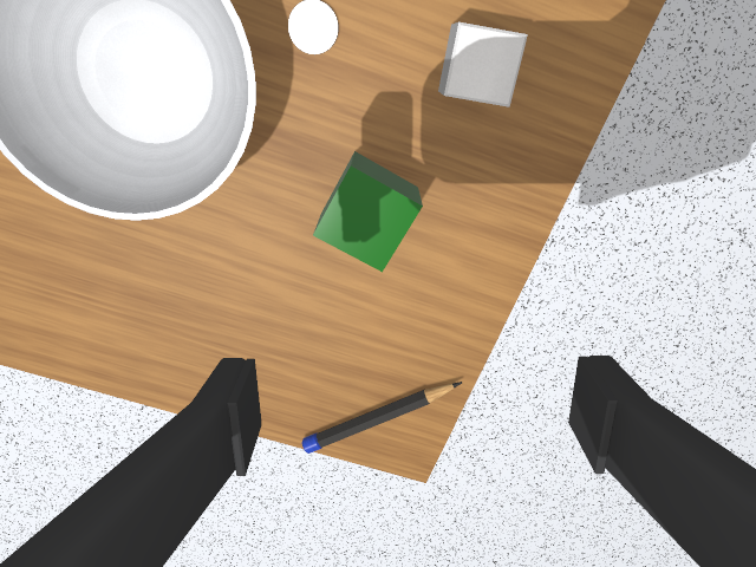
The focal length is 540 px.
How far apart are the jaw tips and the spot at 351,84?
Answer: My estimate: 0.158 m.
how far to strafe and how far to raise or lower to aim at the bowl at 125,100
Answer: About 0.126 m to the left and 0.068 m up.
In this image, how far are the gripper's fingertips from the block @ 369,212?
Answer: The fingertips are 0.106 m from the block @ 369,212.
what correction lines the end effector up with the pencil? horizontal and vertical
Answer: About 0.012 m to the left and 0.105 m down.
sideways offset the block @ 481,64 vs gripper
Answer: Around 0.031 m to the right.
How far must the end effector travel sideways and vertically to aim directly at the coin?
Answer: 0.039 m to the left and 0.099 m up should do it.
